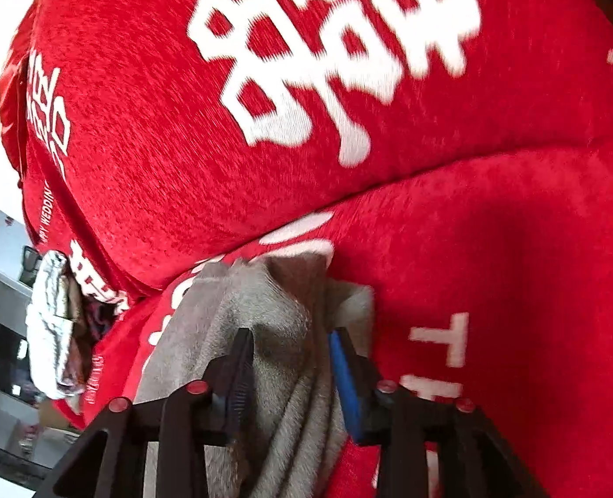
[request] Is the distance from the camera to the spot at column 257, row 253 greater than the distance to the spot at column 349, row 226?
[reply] yep
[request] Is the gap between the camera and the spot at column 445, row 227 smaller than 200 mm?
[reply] yep
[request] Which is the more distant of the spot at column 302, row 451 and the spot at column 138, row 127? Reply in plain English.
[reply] The spot at column 138, row 127 is deeper.
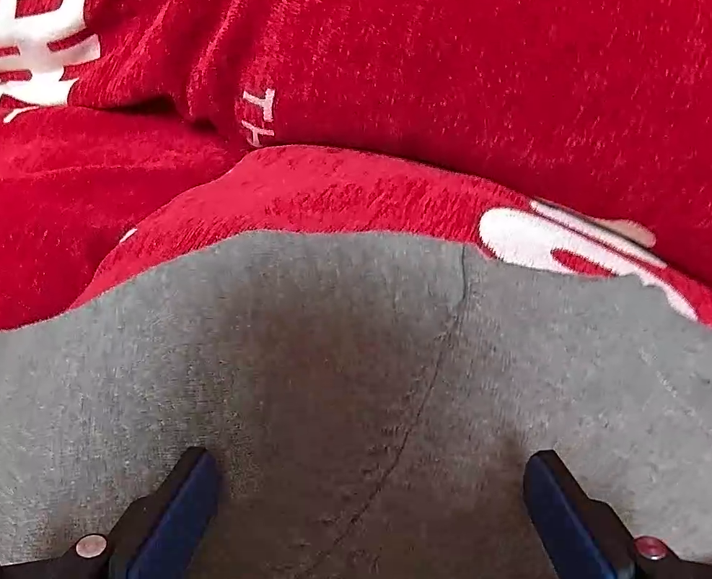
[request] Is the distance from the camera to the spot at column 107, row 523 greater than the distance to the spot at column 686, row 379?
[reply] nope
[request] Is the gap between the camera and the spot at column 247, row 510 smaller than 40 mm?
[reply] nope
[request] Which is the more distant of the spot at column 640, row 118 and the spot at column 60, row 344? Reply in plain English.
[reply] The spot at column 640, row 118 is deeper.
